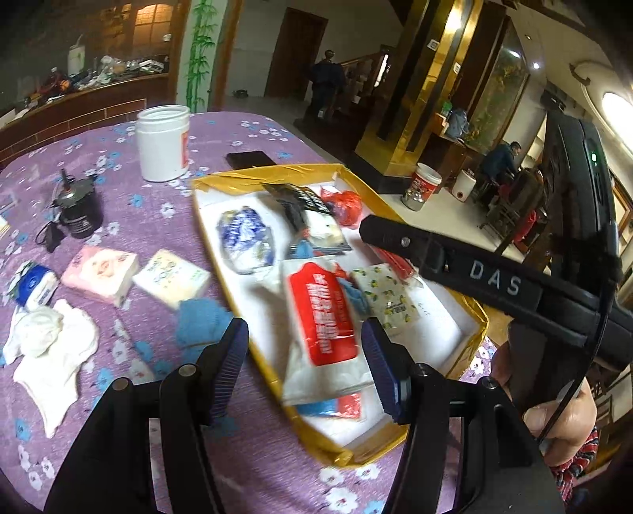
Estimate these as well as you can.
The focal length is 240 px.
1. Assess if the point at [146, 215] is at a larger distance from the camera than the point at [276, 75].
A) No B) Yes
A
2. What's nearer the camera in this picture, the point at [173, 350] or the point at [503, 247]?
A) the point at [173, 350] B) the point at [503, 247]
A
3. Checking: how far is the point at [340, 159] from my camera right now?
A) 240.2 centimeters B) 424.6 centimeters
A
4. Which is nearer to the camera, would you say: the point at [134, 288] or the point at [382, 182]?
A) the point at [134, 288] B) the point at [382, 182]
A
5. Kindly provide the distance between the point at [340, 159] and the point at [173, 350].
A) 255.0 centimeters B) 559.7 centimeters C) 2697.3 centimeters D) 1228.7 centimeters
A
6. What is the Euclidean distance between the point at [134, 288] and the point at [503, 247]?
A) 355.3 centimeters B) 638.5 centimeters C) 197.7 centimeters D) 110.0 centimeters
D
